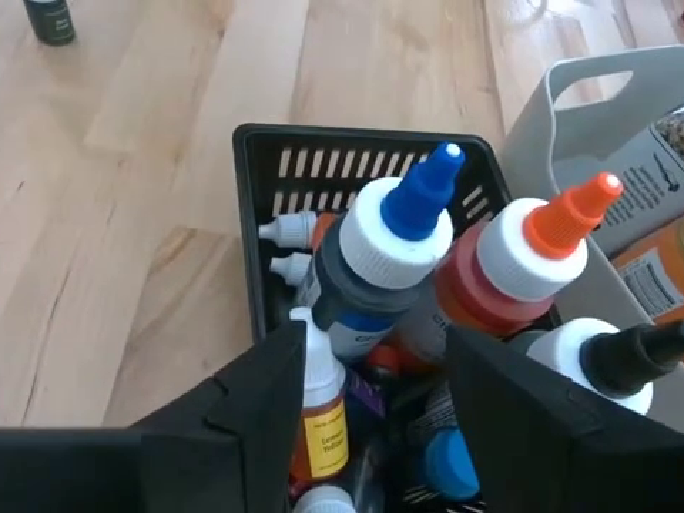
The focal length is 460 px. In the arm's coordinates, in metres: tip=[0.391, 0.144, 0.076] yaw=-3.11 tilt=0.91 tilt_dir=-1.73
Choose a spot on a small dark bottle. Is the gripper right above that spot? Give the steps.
Small dark bottle: at (59, 30)
Spot straight below the gripper: (349, 379)
Offset right in the picture ≈ -0.140 m
Offset up in the picture ≈ 0.179 m
Picture right, in the arm's axes = (cos(yaw), sin(yaw)) = (cos(-3.11), sin(-3.11)) = (-1.000, -0.032)
Picture up, in the arm's axes = (-sin(yaw), cos(yaw)) = (0.032, -1.000)
Move = offset right × picture right + offset up × picture up = -0.140 × (-1.000, -0.032) + 0.179 × (0.032, -1.000) = (0.146, -0.175) m
Goal = tip + move = (0.391, 0.144) + (0.146, -0.175) = (0.537, -0.031) m
Length of the move = √(0.146² + (-0.175)²) = 0.228 m
Lined up (within 0.02 m)? 0.228 ≥ 0.02, so no
